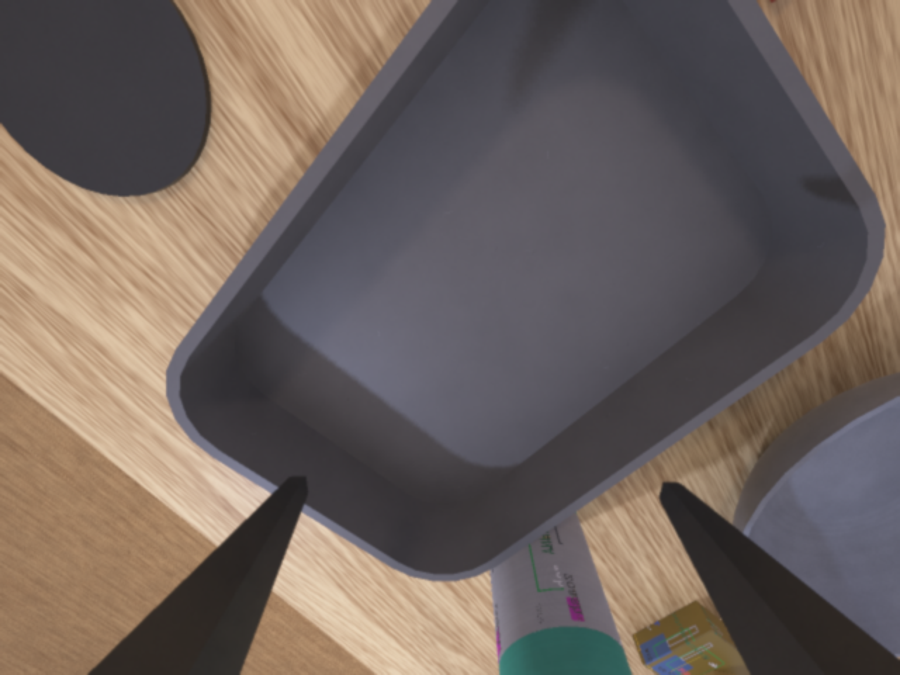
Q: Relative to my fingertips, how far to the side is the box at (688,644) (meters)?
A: 0.149 m right
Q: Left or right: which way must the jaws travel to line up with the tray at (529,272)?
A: right
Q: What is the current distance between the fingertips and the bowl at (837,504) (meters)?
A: ~0.263 m
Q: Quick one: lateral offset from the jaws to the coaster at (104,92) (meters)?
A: 0.145 m left
